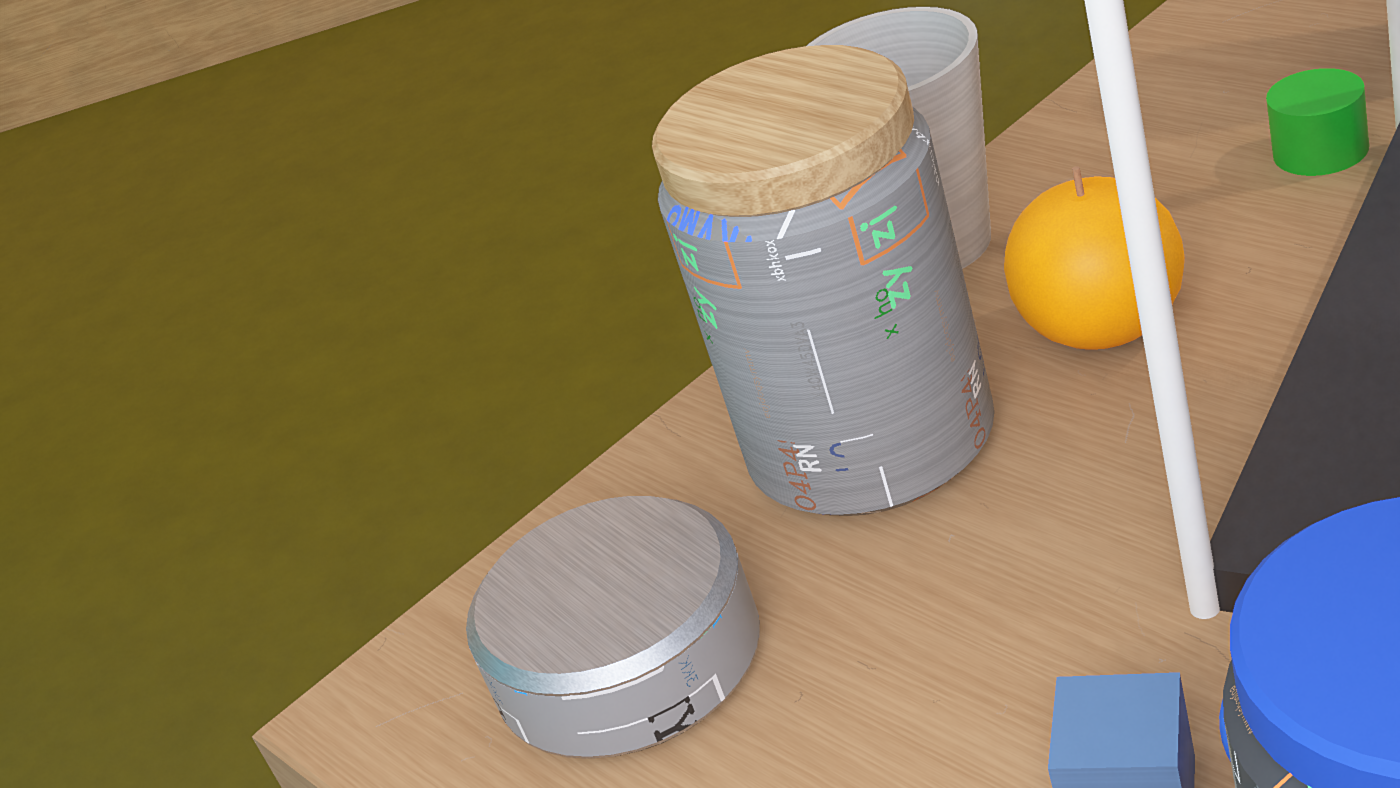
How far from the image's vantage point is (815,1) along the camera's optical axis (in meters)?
2.659

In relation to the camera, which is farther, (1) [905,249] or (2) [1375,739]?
(1) [905,249]

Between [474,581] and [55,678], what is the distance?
1372mm

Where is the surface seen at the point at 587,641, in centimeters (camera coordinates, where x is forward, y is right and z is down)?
(54.1, -3.2, 7.1)

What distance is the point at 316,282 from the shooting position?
239.2cm

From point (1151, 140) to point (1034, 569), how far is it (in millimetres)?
247

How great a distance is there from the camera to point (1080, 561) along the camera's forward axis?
56.3 centimetres

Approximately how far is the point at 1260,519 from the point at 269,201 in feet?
7.372

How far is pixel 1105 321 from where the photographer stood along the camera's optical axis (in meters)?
0.616

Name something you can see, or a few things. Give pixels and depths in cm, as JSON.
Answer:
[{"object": "can", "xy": [614, 626], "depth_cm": 54.3}, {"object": "cube", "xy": [1121, 732], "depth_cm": 46.5}]

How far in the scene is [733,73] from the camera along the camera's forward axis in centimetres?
59.0

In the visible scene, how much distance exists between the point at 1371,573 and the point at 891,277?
0.711 ft

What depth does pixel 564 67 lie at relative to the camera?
8.907 feet

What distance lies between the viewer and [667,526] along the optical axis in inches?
22.58

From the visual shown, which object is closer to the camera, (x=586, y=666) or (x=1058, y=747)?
(x=1058, y=747)

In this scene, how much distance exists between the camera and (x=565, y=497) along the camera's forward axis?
66.0 cm

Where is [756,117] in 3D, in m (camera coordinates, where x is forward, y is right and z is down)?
(0.561, 0.017, -0.082)

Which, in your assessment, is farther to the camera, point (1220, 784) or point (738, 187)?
point (738, 187)
